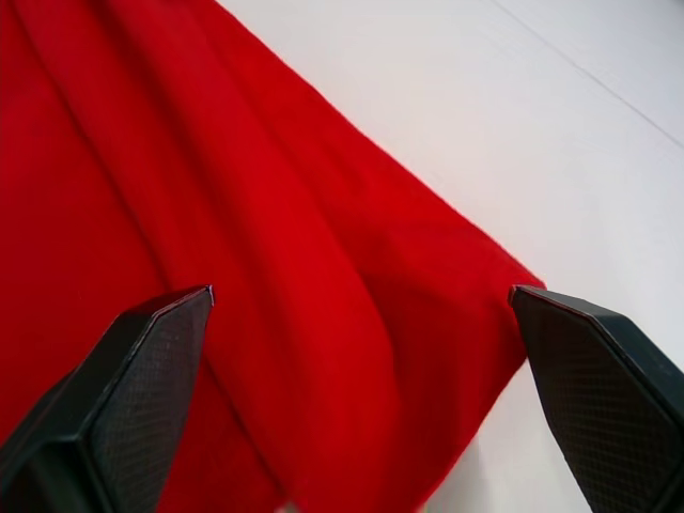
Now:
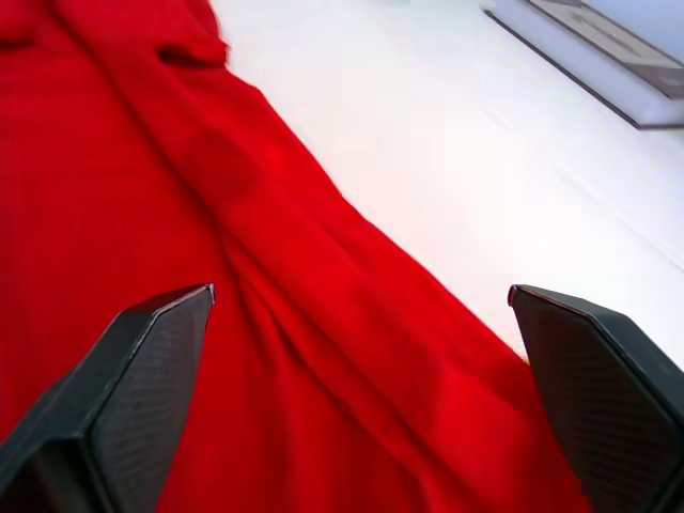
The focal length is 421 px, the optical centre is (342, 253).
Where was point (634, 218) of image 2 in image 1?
[517, 15]
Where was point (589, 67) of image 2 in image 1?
out of view
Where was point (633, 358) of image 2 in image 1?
on the gripper
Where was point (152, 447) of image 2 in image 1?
on the gripper
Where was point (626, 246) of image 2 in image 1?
[499, 42]
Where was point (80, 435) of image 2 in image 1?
on the gripper
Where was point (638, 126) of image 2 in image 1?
out of view
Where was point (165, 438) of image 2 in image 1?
on the gripper
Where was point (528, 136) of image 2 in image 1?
out of view
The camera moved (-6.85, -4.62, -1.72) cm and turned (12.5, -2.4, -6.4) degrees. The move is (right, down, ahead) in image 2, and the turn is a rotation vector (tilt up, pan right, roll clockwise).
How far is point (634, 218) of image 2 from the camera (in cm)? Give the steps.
Match in image 1: (517, 15)
Lens distortion: small
With the camera's turn undone = (517, 15) rotated by (-12.5, 2.4, 6.4) degrees = (541, 141)
Disparity in x = 541 - 634 = -93 px
Pixels from centre = 541 - 342 = 199 px
Depth = (focal length * move right - pixels from centre * move ahead) / disparity = (421 * (-6.85) - 199 * (-1.72)) / (-93) = (-2883.85 - (-342.28)) / (-93) = -2541.57 / (-93) = 27.3 cm
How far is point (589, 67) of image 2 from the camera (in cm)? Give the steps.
Match in image 1: out of view, so can't triangulate
Depth ≈ 44.4 cm
